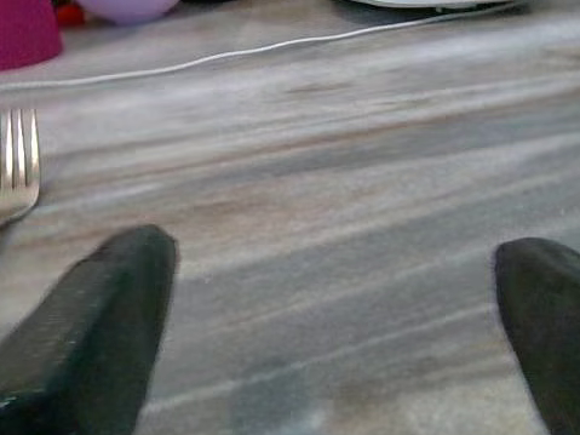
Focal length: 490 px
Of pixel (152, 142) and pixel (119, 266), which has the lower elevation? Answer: pixel (152, 142)
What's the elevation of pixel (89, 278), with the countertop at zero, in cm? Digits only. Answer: 7.2
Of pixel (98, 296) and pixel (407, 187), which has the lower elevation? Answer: pixel (407, 187)
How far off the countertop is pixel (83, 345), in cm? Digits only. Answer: 7.3
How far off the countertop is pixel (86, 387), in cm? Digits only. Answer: 6.8
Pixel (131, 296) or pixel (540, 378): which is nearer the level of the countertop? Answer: pixel (540, 378)
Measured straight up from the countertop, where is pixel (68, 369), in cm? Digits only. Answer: 7.3
